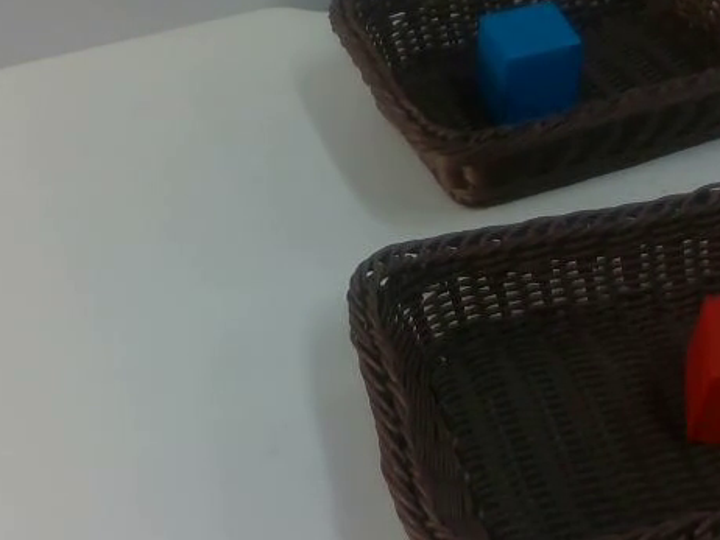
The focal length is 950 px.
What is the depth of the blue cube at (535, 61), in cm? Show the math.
True span ≈ 6.6 cm
Endpoints: (478, 73), (582, 52)
Apparent span = √((582 − 478)² + (73 − 52)²) = 106 px
Depth = focal length × true span / apparent span = 950 × 6.6 / 106 = 59.2 cm
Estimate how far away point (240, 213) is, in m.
0.595
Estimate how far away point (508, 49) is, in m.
0.572
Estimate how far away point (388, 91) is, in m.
0.549
